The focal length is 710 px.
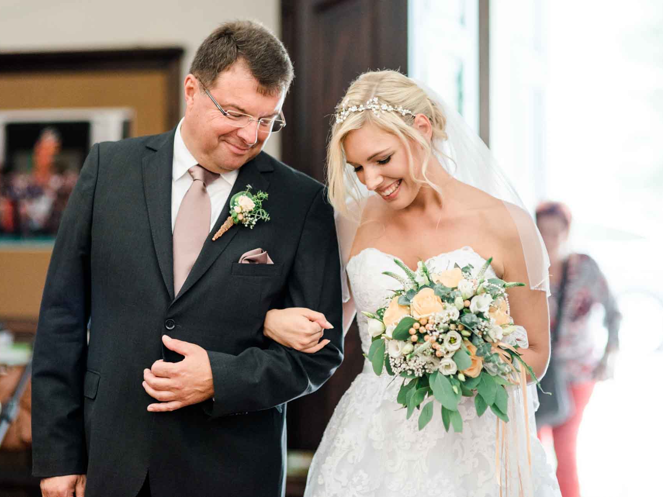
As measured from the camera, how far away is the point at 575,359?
402 cm

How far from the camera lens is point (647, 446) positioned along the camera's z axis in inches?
225

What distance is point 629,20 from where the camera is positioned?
7773 millimetres

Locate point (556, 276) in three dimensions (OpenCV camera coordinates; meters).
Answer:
(1.29, 0.16, 4.09)

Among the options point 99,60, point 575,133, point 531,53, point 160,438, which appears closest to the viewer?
point 160,438

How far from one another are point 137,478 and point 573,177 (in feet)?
22.6

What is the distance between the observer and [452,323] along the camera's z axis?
1701 mm

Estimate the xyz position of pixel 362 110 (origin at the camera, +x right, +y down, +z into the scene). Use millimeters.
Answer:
(90, -406, 2089)

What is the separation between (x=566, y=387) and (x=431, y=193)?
2.29 m

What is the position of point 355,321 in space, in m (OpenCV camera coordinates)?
(0.13, 0.40, 3.88)

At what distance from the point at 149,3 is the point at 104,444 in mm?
3169

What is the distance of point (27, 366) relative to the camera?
11.9 ft

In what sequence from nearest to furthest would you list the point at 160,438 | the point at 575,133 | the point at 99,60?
1. the point at 160,438
2. the point at 99,60
3. the point at 575,133

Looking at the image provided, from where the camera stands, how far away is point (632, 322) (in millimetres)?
6997

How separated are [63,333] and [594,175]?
701 cm

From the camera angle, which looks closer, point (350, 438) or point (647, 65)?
point (350, 438)

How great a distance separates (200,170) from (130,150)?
214 mm

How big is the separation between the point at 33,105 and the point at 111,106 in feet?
1.64

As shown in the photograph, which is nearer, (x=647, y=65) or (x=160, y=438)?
(x=160, y=438)

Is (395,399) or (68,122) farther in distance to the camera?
(68,122)

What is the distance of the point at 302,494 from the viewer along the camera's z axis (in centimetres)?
385

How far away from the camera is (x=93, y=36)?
4325mm

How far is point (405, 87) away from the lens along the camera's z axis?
2.18m
